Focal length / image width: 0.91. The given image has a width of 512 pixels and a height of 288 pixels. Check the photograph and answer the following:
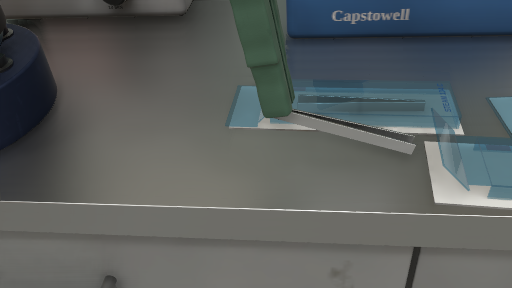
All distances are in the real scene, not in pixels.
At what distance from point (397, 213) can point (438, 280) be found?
9.7 cm

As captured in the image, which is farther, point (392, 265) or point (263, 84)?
point (392, 265)

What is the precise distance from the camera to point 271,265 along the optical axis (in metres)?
0.348

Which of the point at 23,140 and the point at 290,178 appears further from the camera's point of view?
the point at 23,140

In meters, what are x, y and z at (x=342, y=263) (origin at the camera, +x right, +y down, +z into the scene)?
(0.063, 0.087, 0.338)

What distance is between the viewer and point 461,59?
1.362 feet

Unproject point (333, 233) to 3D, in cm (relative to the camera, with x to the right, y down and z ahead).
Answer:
(4.9, 5.6, 29.4)

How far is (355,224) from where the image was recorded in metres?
0.287

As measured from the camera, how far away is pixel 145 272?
1.215 feet

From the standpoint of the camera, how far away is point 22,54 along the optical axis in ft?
1.235

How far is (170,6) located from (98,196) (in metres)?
0.270

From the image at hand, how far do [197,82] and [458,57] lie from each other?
0.235 m

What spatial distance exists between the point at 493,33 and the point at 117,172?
1.188 feet

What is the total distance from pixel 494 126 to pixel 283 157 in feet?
0.509

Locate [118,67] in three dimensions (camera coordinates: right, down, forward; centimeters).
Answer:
(-13.2, -7.3, 44.6)

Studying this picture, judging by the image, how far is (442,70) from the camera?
403mm

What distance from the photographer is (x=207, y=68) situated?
433mm

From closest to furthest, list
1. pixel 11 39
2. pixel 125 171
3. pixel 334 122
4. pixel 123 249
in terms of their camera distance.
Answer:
1. pixel 334 122
2. pixel 125 171
3. pixel 123 249
4. pixel 11 39

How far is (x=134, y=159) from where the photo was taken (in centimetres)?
33.4

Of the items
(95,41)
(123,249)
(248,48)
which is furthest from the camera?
(95,41)

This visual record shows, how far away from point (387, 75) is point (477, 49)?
0.097m

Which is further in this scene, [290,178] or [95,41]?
[95,41]

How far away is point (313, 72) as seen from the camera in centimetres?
41.4
